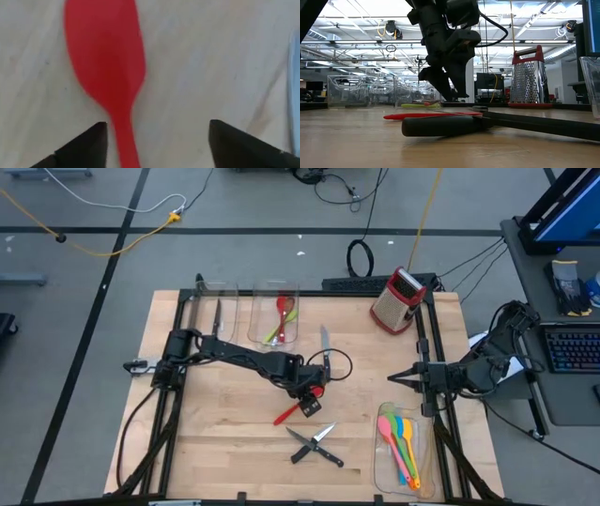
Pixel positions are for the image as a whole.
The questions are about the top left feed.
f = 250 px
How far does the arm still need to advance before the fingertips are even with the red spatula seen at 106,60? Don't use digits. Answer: three centimetres
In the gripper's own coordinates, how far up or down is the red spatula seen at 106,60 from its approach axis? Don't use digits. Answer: two centimetres up
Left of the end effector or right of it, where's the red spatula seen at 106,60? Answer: left
